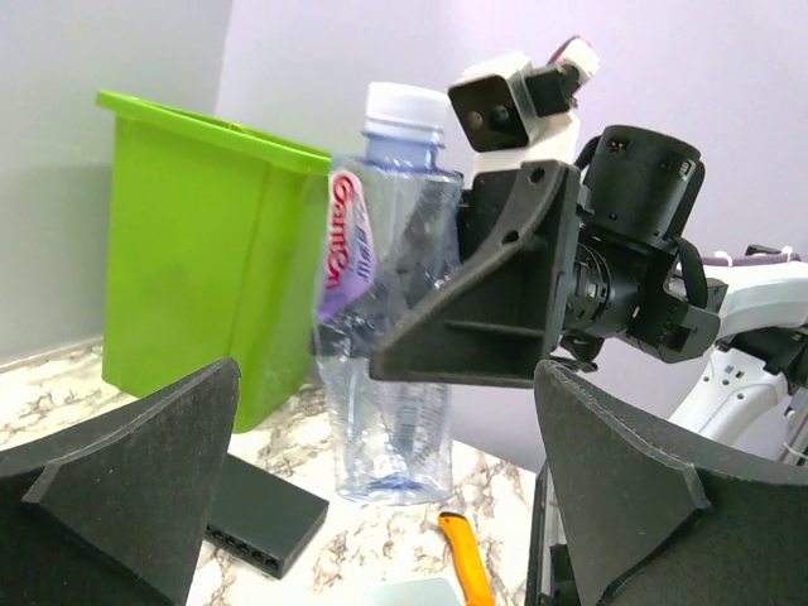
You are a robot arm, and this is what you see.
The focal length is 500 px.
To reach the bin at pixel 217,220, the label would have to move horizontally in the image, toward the left.
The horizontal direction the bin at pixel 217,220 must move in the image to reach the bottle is right.
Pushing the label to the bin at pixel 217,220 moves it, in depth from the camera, farther
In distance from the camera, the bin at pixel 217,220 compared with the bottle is farther.
